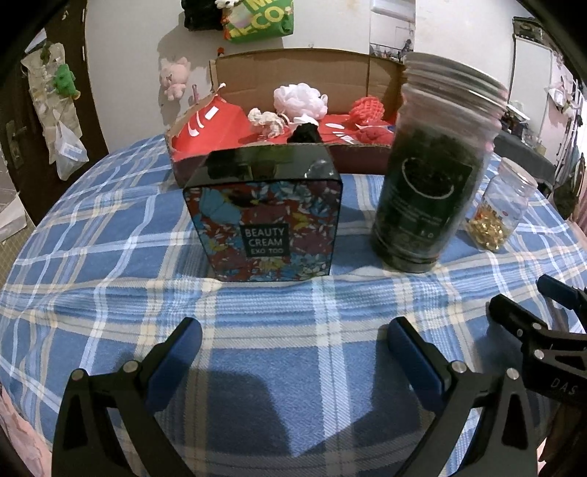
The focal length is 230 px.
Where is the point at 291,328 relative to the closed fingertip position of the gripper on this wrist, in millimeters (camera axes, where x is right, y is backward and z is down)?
(-1, 20, 3)

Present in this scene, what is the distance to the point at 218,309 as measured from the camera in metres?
0.117

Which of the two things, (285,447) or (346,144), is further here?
(346,144)

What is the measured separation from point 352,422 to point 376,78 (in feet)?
1.611

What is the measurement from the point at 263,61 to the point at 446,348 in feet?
1.484

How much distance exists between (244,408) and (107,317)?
0.109 m

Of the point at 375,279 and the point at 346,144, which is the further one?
the point at 346,144

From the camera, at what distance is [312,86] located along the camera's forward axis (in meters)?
0.327

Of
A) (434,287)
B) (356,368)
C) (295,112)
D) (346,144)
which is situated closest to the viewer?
(356,368)

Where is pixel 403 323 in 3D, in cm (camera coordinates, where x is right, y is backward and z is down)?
(5.3, -9.5, 3.3)

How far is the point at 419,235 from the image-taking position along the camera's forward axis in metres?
0.112

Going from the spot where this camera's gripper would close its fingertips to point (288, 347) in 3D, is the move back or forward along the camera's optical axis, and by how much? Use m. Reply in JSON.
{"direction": "back", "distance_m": 0.027}

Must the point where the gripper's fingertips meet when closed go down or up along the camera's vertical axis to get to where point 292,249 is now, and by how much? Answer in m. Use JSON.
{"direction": "up", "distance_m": 0.037}

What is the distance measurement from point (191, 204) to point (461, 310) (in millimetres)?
162

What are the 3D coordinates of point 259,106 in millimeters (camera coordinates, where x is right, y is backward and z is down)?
(-64, -350, -274)

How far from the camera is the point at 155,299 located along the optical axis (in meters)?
0.118

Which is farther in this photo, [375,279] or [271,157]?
[375,279]

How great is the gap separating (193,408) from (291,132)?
0.328 metres

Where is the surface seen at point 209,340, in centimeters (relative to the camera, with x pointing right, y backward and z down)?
(-4.4, -10.5, 4.4)

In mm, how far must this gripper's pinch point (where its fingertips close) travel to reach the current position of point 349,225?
77

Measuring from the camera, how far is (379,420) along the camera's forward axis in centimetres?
7.7

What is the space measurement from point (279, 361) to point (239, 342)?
23 millimetres

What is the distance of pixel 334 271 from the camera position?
134mm

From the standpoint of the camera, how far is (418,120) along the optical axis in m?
0.080

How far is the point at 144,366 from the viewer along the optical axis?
0.205ft

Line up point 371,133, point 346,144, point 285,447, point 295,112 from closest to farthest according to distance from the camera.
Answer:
point 285,447 → point 346,144 → point 371,133 → point 295,112

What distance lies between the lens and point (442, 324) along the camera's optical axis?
0.106 meters
